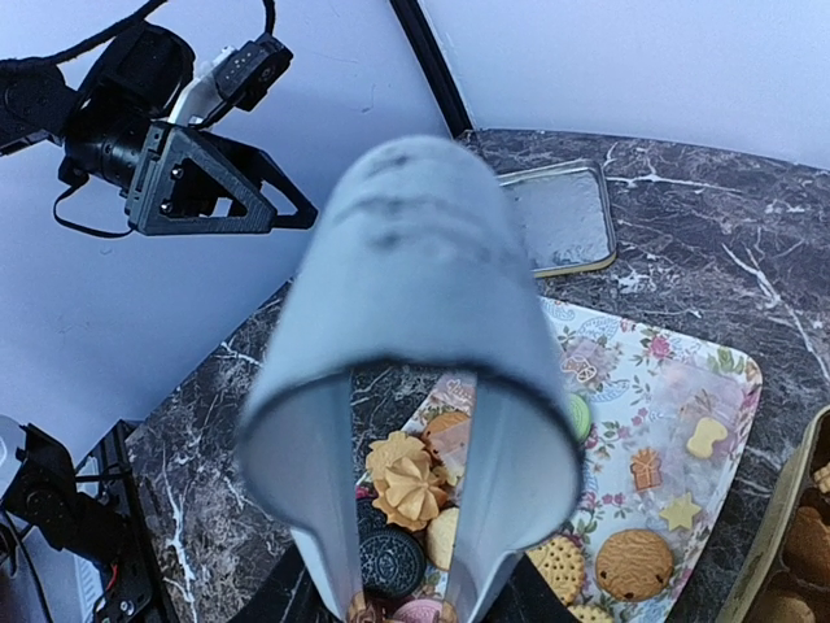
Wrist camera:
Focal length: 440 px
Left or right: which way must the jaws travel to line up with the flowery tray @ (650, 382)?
Pretty sure it's right.
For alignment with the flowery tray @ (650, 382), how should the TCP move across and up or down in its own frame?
It's 16.4 cm to the right and 6.8 cm down in the gripper's frame.
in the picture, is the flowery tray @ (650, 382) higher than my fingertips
Yes.
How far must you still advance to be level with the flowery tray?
15.7 cm.
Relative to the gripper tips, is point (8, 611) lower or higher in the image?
Point (8, 611) is lower in the image.
